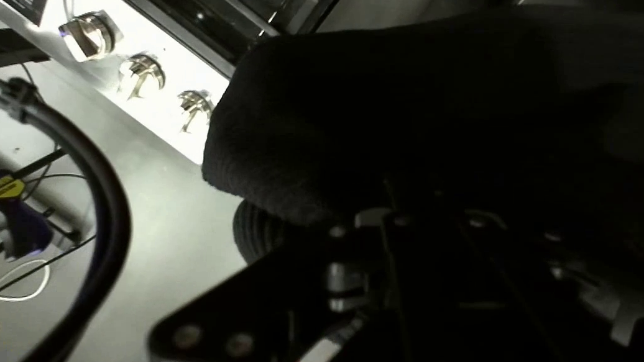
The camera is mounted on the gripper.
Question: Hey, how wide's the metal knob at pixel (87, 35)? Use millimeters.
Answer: 49 millimeters

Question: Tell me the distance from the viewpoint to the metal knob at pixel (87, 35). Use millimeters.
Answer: 512 millimeters

